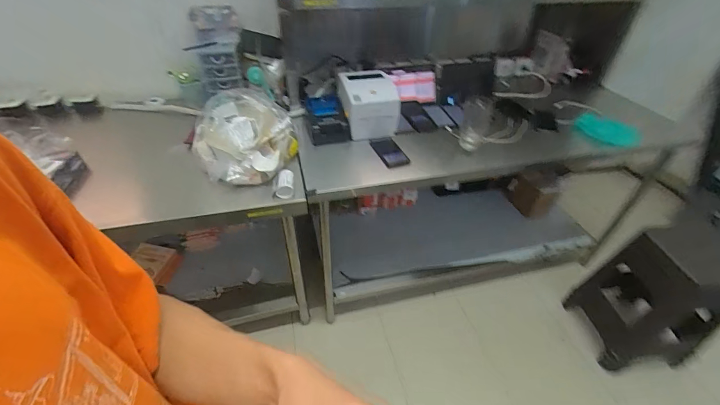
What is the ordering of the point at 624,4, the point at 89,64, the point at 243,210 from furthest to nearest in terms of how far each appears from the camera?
the point at 624,4 > the point at 89,64 > the point at 243,210

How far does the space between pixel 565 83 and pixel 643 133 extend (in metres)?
0.574

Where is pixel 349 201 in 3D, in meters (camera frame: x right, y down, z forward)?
(-0.058, -0.008, 1.742)

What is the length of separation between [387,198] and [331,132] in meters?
0.688

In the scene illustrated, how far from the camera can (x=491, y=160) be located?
45.28 inches

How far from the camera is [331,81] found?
138.2cm

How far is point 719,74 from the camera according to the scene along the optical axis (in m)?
1.717

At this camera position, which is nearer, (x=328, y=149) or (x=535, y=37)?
(x=328, y=149)

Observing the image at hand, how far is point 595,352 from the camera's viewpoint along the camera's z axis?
1459 mm

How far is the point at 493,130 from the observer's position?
1.222 m

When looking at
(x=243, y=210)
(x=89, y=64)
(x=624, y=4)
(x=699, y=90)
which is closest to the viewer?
(x=243, y=210)

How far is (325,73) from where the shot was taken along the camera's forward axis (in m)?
1.491

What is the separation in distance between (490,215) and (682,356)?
38.20 inches

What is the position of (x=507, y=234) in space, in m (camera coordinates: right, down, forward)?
(0.846, 0.182, 1.872)

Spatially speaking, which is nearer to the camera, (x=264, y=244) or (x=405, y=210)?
(x=264, y=244)

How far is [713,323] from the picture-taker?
4.048ft

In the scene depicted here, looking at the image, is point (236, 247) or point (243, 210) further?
point (236, 247)

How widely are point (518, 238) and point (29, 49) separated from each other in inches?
93.52

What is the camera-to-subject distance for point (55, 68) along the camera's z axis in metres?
1.281

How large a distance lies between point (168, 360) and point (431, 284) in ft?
4.362

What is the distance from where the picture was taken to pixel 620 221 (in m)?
1.563

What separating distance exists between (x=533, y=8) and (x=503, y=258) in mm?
1165

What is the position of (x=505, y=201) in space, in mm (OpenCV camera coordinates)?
(821, -8, 1844)
